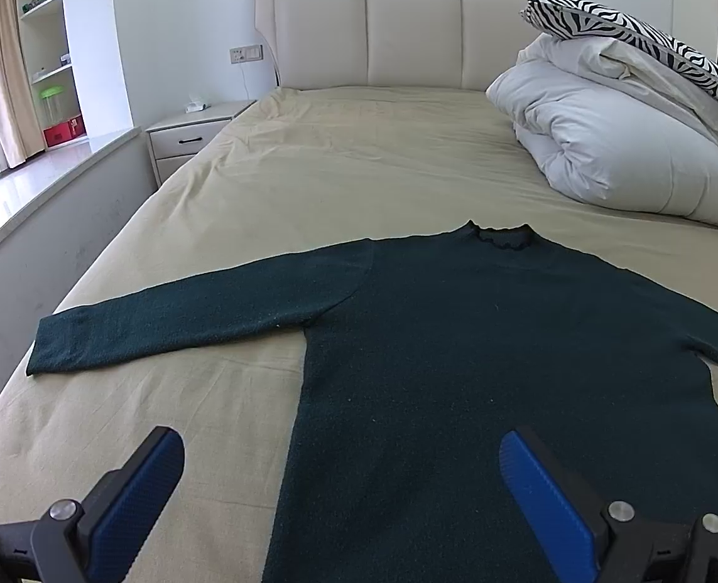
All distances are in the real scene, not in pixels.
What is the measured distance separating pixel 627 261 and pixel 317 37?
64.09 inches

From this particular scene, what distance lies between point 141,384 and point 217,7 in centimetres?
200.2

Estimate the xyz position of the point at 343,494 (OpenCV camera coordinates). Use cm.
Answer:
(-1.0, 14.1, 24.4)

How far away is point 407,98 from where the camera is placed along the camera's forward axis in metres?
1.43

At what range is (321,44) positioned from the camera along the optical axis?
1534 millimetres

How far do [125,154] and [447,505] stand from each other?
183.0 cm

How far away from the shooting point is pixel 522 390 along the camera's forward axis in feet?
1.04

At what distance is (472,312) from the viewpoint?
1.311 ft

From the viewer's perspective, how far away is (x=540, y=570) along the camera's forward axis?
0.19 metres

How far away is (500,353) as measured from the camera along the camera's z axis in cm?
35.4

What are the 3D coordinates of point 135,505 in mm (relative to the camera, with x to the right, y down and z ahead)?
(-55, 52, 74)

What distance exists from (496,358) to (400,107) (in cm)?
116.1

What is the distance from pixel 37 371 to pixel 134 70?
174.9 centimetres

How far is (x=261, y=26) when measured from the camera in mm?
1513

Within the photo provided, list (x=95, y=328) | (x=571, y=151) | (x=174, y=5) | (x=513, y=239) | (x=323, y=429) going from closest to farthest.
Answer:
(x=323, y=429), (x=95, y=328), (x=513, y=239), (x=571, y=151), (x=174, y=5)

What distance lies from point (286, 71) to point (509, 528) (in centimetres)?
190.0

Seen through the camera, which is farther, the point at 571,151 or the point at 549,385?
the point at 571,151

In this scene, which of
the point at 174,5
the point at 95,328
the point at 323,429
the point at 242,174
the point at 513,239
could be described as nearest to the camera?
the point at 323,429

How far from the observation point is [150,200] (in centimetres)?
66.2

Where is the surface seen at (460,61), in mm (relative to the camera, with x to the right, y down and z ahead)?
(477, -1061, 1522)

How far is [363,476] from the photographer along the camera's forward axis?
25.7 centimetres

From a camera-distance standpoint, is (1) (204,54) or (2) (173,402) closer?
(2) (173,402)

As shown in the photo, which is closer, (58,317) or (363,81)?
(58,317)
